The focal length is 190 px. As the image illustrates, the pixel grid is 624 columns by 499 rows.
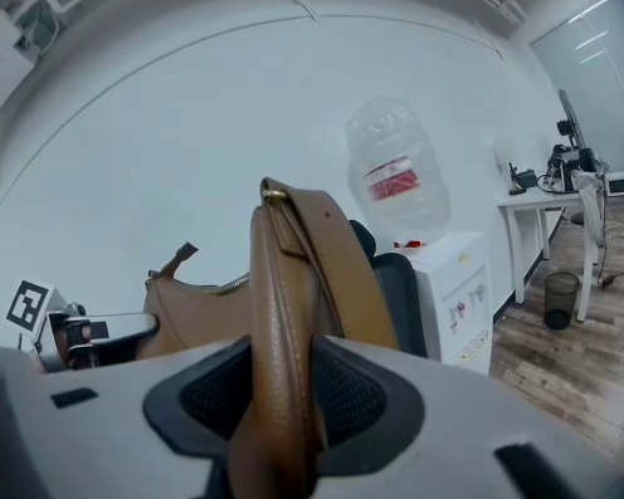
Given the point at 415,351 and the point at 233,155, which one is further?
the point at 233,155

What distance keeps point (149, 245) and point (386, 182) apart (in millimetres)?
887

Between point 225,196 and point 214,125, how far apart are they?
1.013 feet

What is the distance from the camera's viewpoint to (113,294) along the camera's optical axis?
54.0 cm

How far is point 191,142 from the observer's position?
1.922 ft

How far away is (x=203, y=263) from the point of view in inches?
24.86

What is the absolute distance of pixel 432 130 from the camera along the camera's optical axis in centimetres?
82.8

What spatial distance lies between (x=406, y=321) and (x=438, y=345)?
0.179 m

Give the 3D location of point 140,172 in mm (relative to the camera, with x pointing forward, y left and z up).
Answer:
(541, 681, 311)

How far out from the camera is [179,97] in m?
0.548

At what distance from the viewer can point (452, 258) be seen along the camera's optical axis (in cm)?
52.1

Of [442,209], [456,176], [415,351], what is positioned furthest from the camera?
[456,176]

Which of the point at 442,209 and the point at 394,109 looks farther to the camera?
the point at 442,209

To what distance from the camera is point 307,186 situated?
2.308 feet

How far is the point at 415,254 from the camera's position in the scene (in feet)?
1.949

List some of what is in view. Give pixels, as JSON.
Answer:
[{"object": "leather strap", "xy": [347, 264]}]

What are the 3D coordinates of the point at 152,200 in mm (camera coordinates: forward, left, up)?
(566, 611, 190)

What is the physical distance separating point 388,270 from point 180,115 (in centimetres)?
99.5
